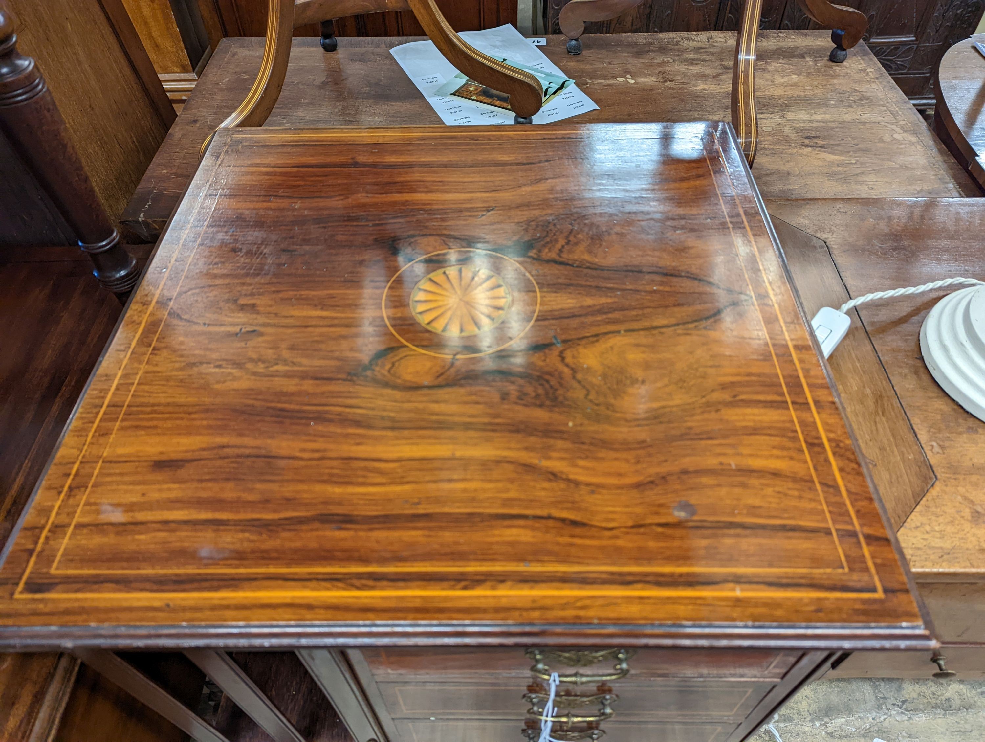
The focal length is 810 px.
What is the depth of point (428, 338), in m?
0.679
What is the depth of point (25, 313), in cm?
92.8
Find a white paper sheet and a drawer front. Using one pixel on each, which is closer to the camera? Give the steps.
White paper sheet: pixel (492, 45), depth ≈ 132.6 cm
Drawer front: pixel (519, 662), depth ≈ 65.8 cm
Comparison: 65.8 < 132.6
Answer: drawer front
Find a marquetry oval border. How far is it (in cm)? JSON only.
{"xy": [459, 259], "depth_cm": 73.1}
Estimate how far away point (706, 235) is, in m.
0.737
